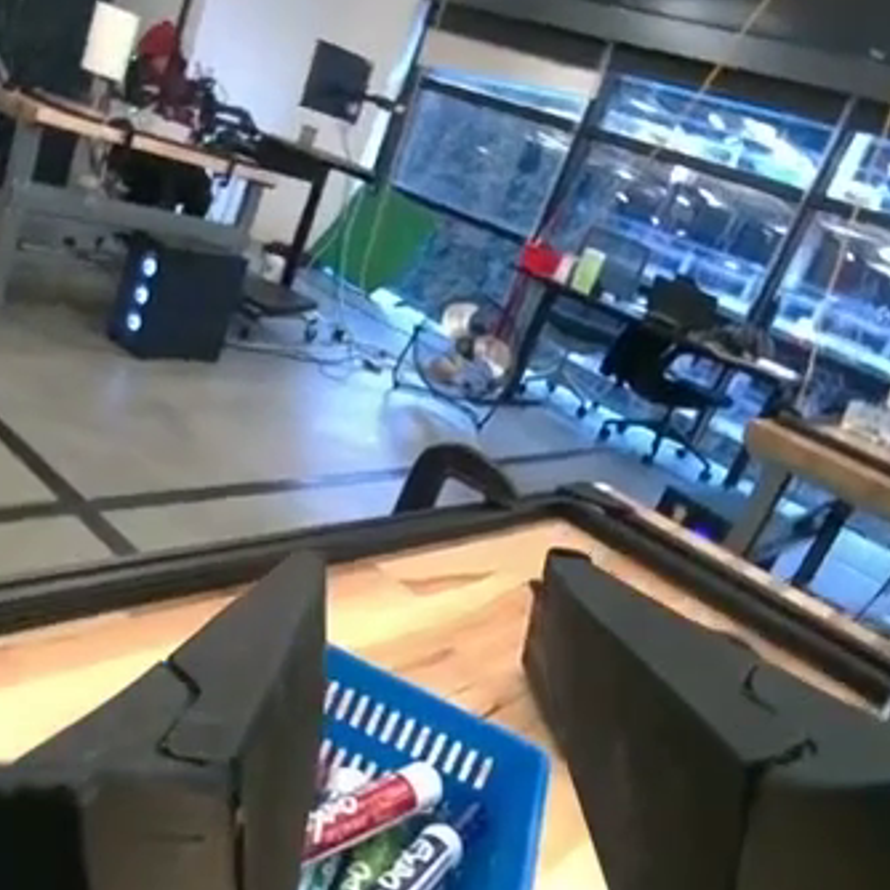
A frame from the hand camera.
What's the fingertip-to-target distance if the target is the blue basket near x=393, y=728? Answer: 0.267 meters
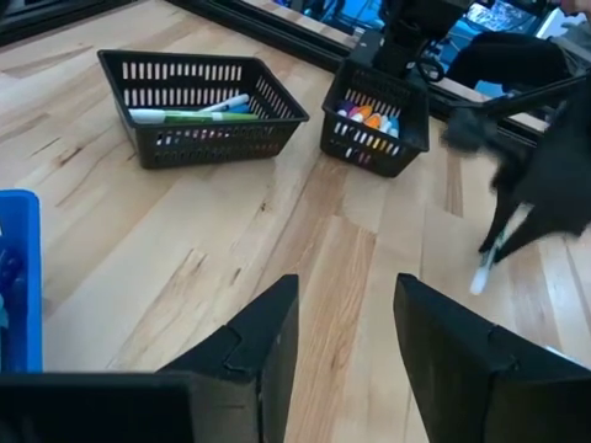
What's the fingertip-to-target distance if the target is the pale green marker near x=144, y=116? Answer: 0.278 meters
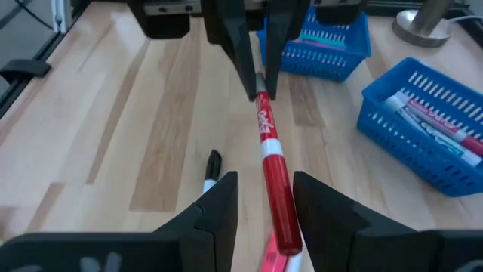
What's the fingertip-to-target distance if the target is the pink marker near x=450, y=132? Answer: 0.307 meters
